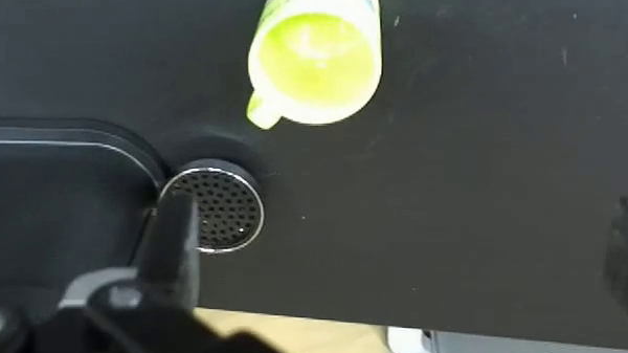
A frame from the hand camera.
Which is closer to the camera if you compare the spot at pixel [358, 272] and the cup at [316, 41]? The cup at [316, 41], I think.
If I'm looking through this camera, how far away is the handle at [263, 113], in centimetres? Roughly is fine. Roughly 54 centimetres from the viewpoint.
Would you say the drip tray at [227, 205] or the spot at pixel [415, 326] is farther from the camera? I'd go with the spot at pixel [415, 326].
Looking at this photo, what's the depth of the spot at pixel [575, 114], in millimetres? It's 621 millimetres away.
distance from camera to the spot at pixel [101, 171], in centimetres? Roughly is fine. Roughly 64 centimetres.
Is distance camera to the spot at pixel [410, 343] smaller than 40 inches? yes
